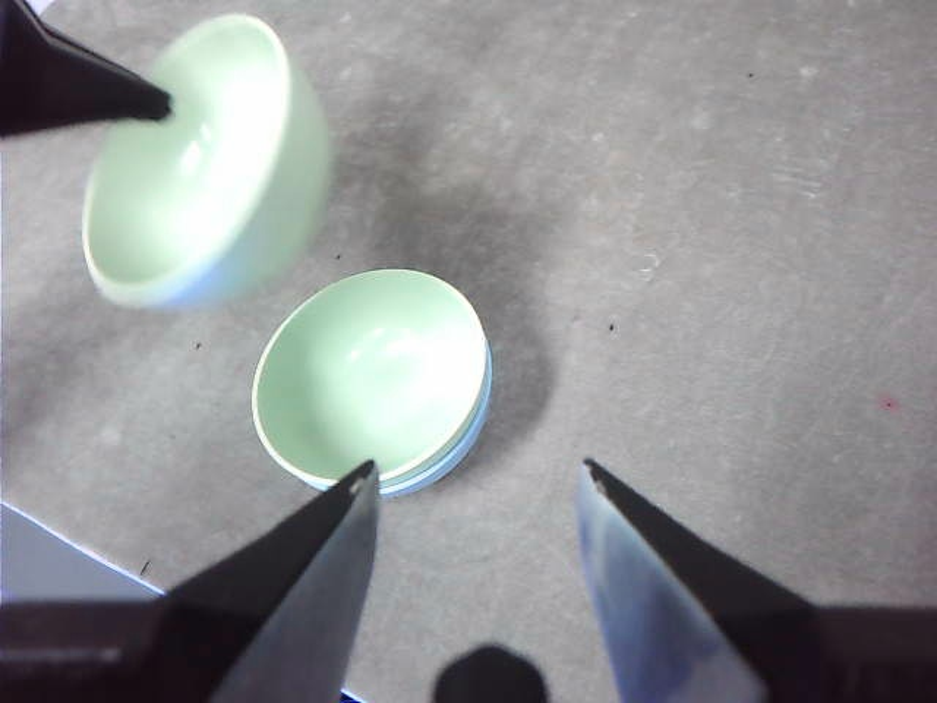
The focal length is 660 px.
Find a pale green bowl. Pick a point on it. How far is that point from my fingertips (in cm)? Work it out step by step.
Where the fingertips would meet: pixel (479, 476), depth ≈ 13.4 cm
Pale green bowl: pixel (207, 196), depth ≈ 35.5 cm
Forward = object depth − fingertip depth = 35.5 − 13.4 = 22.1 cm
Right of the fingertips ≈ -14.6 cm
Down from the fingertips ≈ -10.7 cm
Straight-line distance = √(forward² + right² + down²) = √(22.1² + (-14.6)² + (-10.7)²) = 28.6 cm
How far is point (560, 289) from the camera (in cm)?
44.9
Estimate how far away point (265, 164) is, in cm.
27.8
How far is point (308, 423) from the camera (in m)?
0.391
